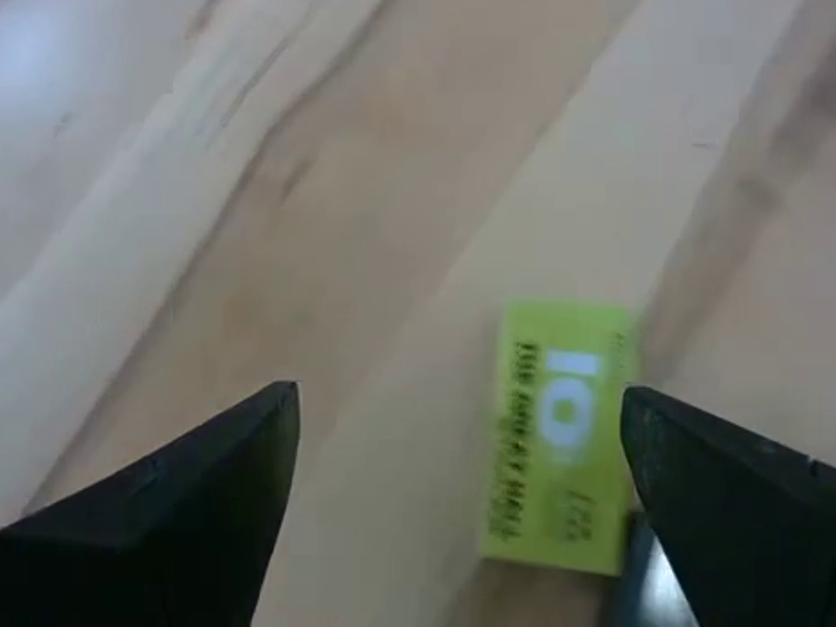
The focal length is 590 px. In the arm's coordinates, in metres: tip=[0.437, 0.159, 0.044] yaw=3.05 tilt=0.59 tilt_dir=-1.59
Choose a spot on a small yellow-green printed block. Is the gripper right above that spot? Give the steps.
Small yellow-green printed block: at (557, 429)
Going straight down, the gripper lands at: (458, 418)
Error right in the picture: about 0.021 m
Error up in the picture: about -0.003 m
Picture right, in the arm's axes = (cos(yaw), sin(yaw)) = (cos(3.05), sin(3.05)) = (-0.996, 0.091)
Picture up, in the arm's axes = (-sin(yaw), cos(yaw)) = (-0.091, -0.996)
Move = error right * picture right + error up * picture up = 0.021 * (-0.996, 0.091) + (-0.003) * (-0.091, -0.996) = (-0.021, 0.005) m
Target = tip + move = (0.437, 0.159) + (-0.021, 0.005) = (0.416, 0.164) m
Distance to move = sqrt((-0.021)^2 + 0.005^2) = 0.022 m
Lined up (within 0.02 m)? 0.022 >= 0.02, so no
